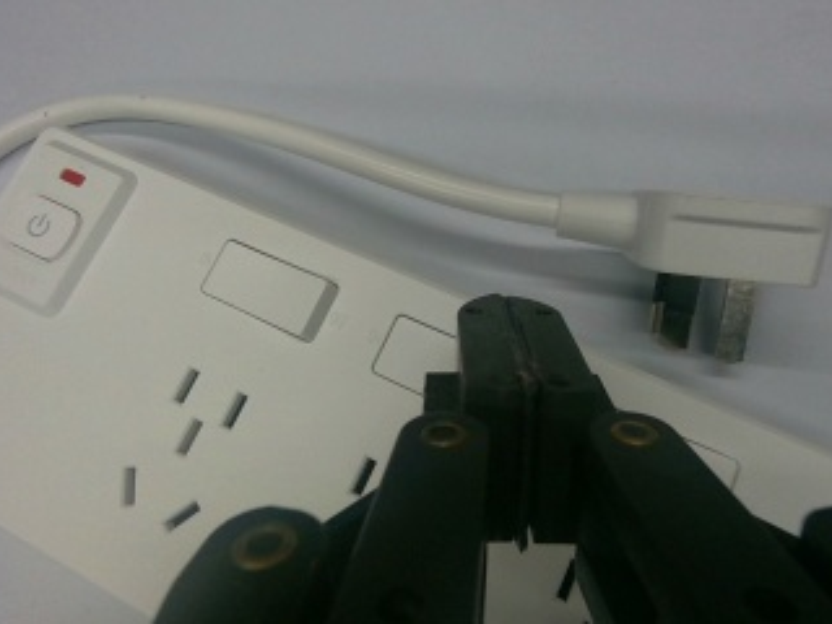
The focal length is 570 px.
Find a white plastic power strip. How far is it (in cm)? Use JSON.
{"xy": [170, 357], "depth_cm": 12.4}
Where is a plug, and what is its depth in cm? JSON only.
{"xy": [695, 237], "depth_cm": 10.8}
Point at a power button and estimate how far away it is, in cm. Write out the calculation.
Location: (42, 224)
Endpoints: (28, 252), (53, 204)
Size in pixels = sqrt((53 - 28)^2 + (252 - 204)^2) = 54 px
Actual size ≈ 1.3 cm
Depth = focal length * actual size / size in pixels = 570 * 1.3 / 54 = 13.7 cm
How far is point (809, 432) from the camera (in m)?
0.128
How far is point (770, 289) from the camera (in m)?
0.136
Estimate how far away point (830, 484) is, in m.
0.104
